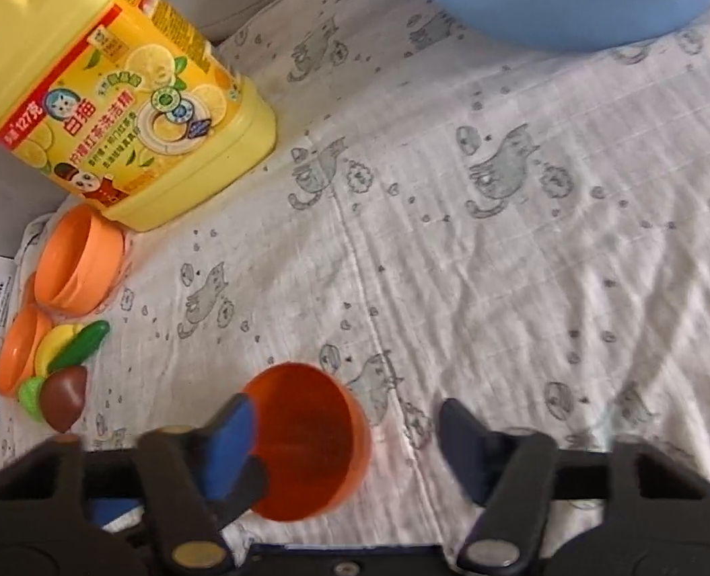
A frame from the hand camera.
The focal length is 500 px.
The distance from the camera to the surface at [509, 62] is 24.4 centimetres.
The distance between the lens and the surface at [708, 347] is 15.2 centimetres.
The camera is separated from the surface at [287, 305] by 26.0 centimetres.
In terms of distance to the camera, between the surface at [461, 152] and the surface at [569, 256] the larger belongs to the surface at [461, 152].
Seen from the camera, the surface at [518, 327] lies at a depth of 19.7 centimetres.
